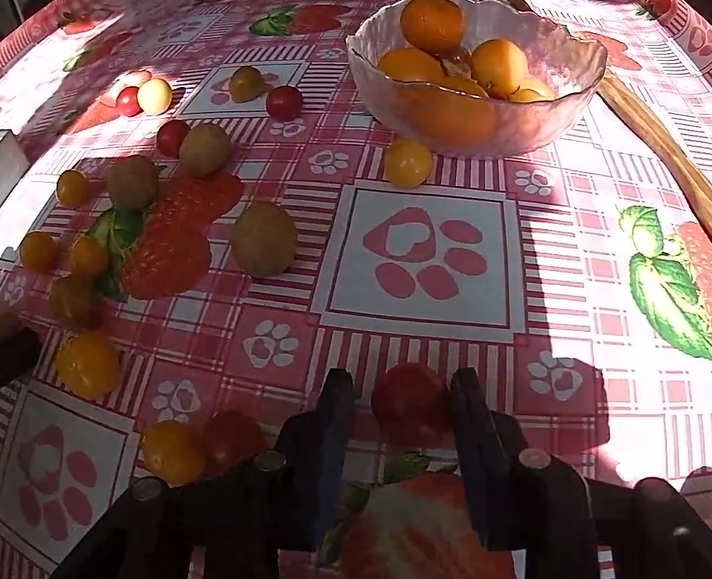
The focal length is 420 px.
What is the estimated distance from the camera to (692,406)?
11.0 cm

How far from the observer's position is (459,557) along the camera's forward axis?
9.8 cm

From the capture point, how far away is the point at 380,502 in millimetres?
110

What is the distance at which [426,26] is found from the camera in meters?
0.185

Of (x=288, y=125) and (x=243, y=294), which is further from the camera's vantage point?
(x=288, y=125)

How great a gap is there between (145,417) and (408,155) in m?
0.143

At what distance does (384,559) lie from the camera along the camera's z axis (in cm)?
10.0

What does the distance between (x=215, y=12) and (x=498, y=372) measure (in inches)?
16.68

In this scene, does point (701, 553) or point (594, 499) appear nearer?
point (701, 553)

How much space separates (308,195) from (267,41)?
0.190 m

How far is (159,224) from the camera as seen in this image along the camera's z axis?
17.7cm

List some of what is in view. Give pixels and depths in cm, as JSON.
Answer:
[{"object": "long wooden fork", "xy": [706, 216], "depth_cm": 14.8}, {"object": "red cherry tomato", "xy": [410, 404], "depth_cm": 10.9}]

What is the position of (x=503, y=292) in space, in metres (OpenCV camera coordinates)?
(0.054, 0.001, 0.144)

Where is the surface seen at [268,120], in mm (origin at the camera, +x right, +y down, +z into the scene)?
(-50, -93, 214)

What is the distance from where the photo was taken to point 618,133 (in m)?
0.194

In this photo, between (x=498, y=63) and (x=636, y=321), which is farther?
(x=498, y=63)

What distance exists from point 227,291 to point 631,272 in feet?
0.533

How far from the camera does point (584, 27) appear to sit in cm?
28.3
